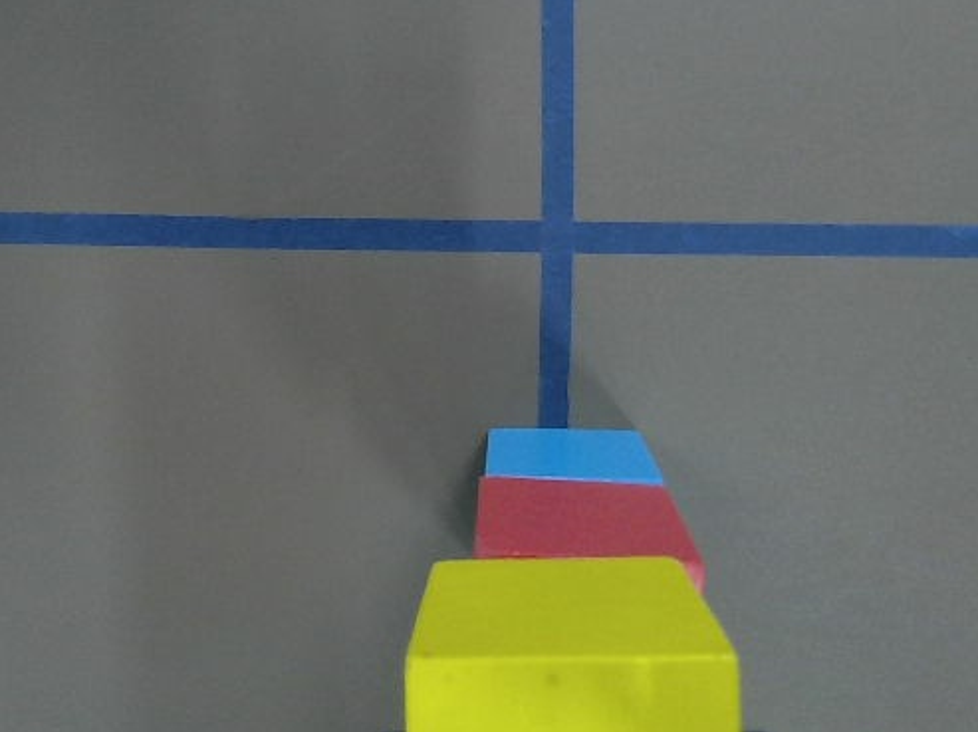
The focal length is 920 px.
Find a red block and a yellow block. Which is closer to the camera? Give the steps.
Red block: at (528, 516), depth ≈ 22.2 cm
Yellow block: at (536, 655), depth ≈ 13.8 cm
Compare the depths: 13.8 < 22.2
Answer: yellow block
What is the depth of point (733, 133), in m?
0.28
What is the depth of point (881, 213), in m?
0.29
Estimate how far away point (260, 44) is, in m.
0.28
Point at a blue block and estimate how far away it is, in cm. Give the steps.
Location: (528, 455)
Endpoints: (489, 450), (651, 458)
Apparent size = √((651 - 489)² + (458 - 450)²) = 162 px
True size ≈ 4.7 cm
Depth = focal length × true size / apparent size = 920 × 4.7 / 162 = 26.7 cm
